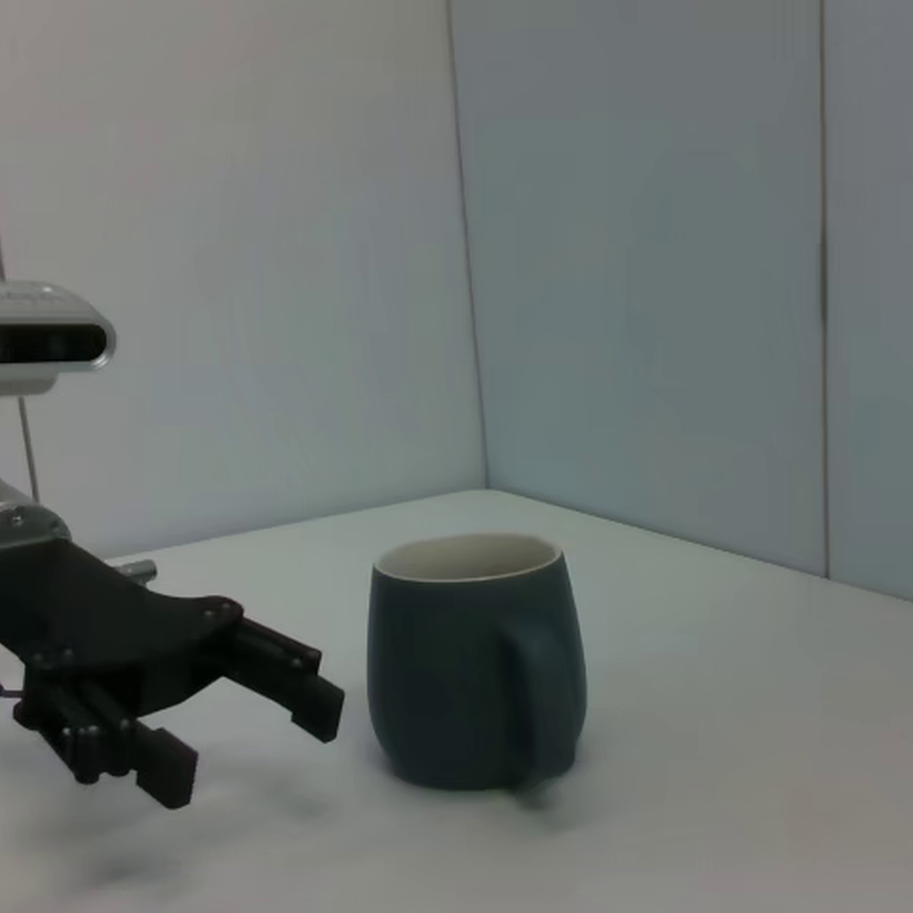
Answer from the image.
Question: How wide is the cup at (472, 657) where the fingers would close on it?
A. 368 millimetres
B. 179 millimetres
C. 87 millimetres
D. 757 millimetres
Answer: C. 87 millimetres

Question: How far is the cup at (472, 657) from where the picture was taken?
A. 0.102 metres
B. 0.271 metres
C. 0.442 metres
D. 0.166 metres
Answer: C. 0.442 metres

